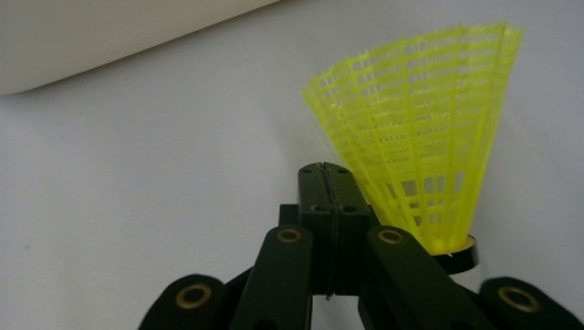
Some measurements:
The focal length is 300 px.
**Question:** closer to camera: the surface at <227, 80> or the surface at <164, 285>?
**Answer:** The surface at <164, 285>.

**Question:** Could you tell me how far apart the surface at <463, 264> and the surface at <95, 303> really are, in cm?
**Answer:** Roughly 12.5 centimetres.

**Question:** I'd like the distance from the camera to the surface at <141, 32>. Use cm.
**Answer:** Roughly 12.1 centimetres.

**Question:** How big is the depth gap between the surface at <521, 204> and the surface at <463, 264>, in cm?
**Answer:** Roughly 3.9 centimetres.

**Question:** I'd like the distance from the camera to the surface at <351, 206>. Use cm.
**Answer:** Roughly 7.9 centimetres.

